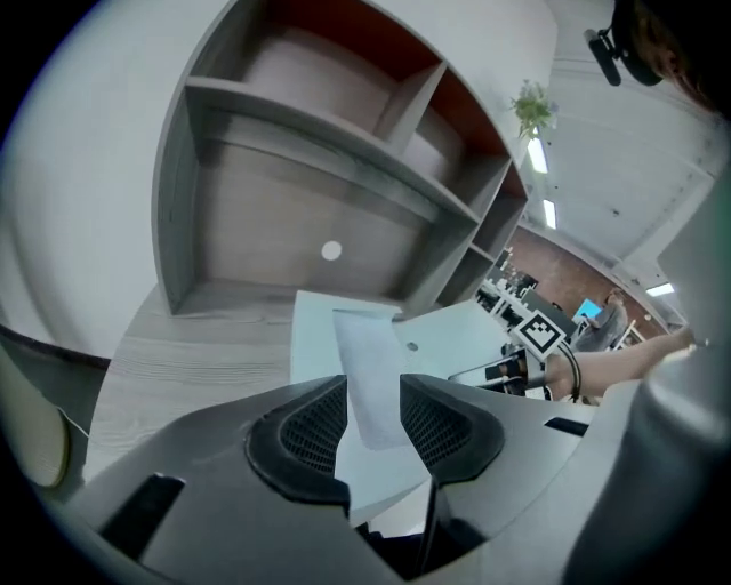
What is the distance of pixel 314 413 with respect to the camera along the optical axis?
68 mm

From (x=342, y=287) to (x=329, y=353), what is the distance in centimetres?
27.4

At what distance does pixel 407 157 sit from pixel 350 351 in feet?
1.465

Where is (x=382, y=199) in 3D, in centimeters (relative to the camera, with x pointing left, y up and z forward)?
(-3.2, 22.2, 38.3)

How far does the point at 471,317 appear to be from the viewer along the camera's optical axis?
45.1cm

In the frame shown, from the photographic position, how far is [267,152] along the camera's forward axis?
23.0cm

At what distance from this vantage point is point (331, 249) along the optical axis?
0.408m

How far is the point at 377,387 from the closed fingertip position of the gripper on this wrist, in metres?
0.186

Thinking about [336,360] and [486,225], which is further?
[486,225]

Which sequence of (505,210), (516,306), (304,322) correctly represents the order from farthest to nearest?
1. (516,306)
2. (505,210)
3. (304,322)

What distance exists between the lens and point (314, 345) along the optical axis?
0.766ft

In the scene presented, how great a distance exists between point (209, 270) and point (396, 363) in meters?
0.439

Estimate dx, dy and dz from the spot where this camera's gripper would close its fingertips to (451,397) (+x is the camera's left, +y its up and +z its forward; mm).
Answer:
(-27, 9, -48)

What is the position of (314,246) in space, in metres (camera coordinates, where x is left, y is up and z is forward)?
(0.125, 0.106, 0.383)

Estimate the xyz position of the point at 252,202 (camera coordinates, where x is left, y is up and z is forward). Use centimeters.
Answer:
(22.0, 17.0, 27.0)

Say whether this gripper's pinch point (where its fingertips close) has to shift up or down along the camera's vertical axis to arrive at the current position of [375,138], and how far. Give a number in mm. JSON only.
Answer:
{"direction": "up", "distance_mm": 266}

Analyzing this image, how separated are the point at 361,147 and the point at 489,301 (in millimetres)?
3664

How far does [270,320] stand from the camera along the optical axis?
29.1 centimetres

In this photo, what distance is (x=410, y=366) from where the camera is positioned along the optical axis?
0.339 metres

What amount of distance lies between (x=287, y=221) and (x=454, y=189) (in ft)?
1.558

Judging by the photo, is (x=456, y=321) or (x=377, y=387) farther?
(x=456, y=321)

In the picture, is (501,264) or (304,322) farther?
(501,264)

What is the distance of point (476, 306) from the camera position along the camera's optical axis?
18.64 inches

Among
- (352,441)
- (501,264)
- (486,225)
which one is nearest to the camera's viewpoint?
(352,441)

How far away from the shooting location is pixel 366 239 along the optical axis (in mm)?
434

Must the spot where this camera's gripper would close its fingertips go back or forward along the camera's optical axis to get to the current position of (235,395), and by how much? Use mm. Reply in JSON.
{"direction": "forward", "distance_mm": 52}

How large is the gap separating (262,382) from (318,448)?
0.180 metres
